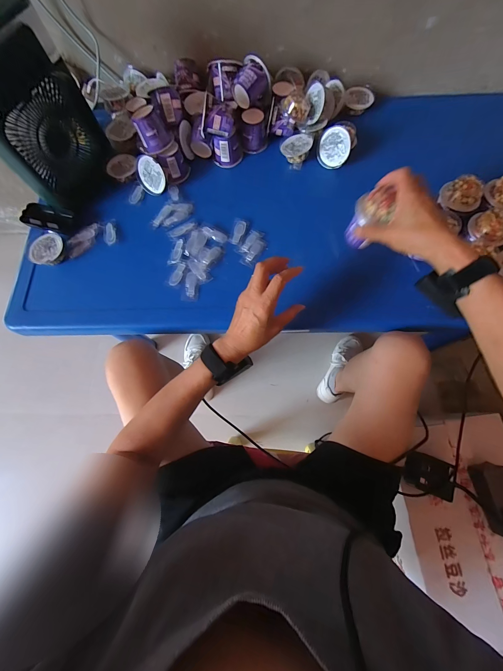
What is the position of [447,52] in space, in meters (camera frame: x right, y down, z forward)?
(0.428, -0.618, 0.578)

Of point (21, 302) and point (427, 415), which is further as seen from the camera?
point (427, 415)

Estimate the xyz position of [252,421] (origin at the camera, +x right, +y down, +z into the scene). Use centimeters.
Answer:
(0.4, 29.9, 91.7)

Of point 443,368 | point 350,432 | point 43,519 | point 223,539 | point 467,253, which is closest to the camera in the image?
point 223,539

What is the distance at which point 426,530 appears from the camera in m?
0.57

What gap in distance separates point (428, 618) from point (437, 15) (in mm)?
936

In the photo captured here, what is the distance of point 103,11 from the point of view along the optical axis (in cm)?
53.8

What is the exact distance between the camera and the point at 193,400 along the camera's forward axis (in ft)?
1.29

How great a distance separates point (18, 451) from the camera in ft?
4.59

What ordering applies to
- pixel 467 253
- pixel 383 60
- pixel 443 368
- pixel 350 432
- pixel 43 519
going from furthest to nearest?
1. pixel 43 519
2. pixel 443 368
3. pixel 383 60
4. pixel 350 432
5. pixel 467 253

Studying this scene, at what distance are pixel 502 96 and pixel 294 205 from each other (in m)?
0.57

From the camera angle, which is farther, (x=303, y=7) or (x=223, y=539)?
(x=303, y=7)

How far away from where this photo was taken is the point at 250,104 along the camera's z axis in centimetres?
56.7

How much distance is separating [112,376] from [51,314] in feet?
0.79

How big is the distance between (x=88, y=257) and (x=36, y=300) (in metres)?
0.13

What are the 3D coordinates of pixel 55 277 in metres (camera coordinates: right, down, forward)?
(-0.402, -0.120, 0.542)

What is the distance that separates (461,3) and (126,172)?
0.74 meters

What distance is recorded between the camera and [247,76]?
0.52 m

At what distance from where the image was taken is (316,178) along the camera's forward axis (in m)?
0.60

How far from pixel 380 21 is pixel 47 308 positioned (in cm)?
89.7

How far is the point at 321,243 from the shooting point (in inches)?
25.95

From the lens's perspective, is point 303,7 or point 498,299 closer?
point 498,299

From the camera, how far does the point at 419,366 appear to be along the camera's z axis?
1.351 feet
